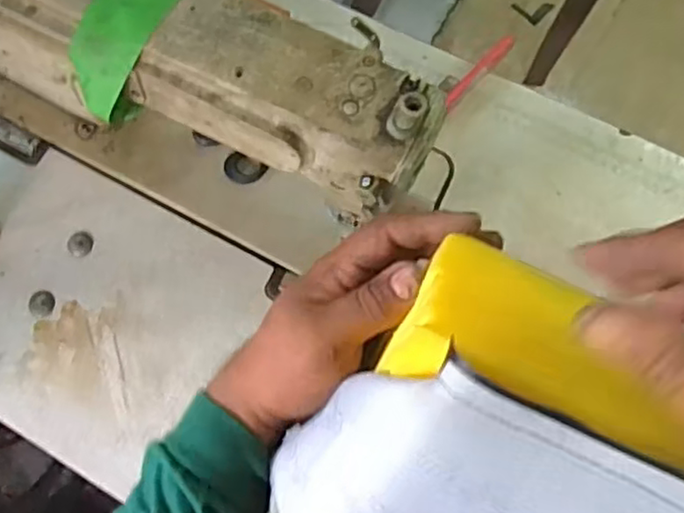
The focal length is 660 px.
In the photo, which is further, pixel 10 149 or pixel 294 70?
pixel 10 149

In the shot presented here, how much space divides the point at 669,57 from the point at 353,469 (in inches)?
63.97

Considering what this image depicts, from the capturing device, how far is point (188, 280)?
0.622 metres

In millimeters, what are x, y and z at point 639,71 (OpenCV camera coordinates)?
(676, -443, 1648)

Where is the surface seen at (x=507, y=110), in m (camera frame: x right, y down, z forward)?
(0.160, -0.151, 0.691)

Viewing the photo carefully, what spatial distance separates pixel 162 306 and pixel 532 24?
1.284m

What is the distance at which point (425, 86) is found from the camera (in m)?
0.459

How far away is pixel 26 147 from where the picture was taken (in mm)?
632

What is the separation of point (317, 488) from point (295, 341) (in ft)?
0.236

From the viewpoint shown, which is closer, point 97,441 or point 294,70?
point 294,70

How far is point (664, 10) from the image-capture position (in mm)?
1671

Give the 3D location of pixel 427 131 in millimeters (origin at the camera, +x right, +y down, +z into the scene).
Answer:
(54, -86, 454)

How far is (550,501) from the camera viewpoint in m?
0.301

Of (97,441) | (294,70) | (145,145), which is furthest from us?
(145,145)

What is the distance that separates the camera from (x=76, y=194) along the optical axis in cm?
62.7

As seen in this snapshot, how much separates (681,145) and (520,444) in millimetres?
1528

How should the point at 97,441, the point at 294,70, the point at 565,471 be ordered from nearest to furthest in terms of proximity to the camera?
the point at 565,471 → the point at 294,70 → the point at 97,441

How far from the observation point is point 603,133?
711mm

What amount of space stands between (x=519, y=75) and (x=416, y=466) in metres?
1.435

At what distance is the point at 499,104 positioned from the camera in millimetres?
689

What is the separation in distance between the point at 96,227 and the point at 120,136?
0.099 meters

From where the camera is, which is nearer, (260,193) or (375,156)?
(375,156)

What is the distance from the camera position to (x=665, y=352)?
0.817 ft
